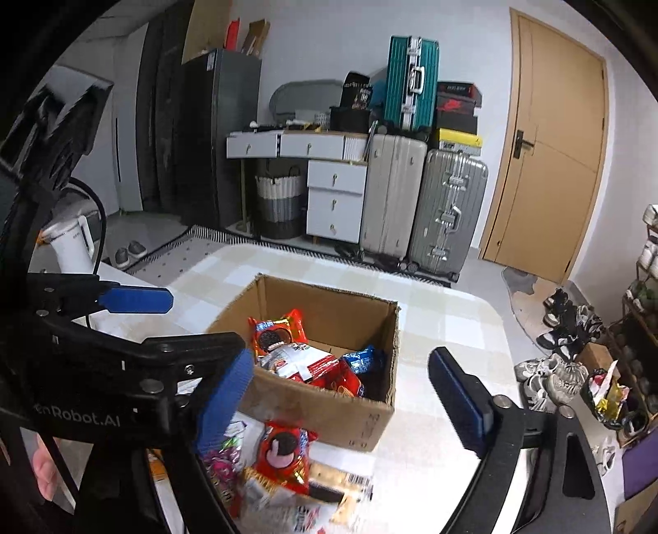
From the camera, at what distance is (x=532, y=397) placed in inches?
29.33

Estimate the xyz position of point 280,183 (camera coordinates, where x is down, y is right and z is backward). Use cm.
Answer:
(-74.2, -45.1, -173.6)

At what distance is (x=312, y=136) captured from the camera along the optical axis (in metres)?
1.50

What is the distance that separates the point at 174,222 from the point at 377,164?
6.878ft

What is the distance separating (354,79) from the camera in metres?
1.29

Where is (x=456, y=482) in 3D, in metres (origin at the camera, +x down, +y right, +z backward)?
(0.235, 0.136, -0.205)

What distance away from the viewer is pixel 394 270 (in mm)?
1742

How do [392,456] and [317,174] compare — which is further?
[317,174]

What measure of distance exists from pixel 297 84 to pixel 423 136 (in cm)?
124.8

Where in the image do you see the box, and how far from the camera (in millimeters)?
(329,415), 216 millimeters

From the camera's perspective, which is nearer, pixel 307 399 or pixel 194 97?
pixel 307 399

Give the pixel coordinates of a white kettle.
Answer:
(72, 247)

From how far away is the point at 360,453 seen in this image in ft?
0.81

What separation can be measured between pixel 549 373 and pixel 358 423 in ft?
3.93

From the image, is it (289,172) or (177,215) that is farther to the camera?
(177,215)

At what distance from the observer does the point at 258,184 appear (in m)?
1.77

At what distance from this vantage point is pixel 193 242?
6.151 ft

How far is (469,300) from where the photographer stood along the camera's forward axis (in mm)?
534

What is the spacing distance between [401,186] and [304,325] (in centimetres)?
137.9
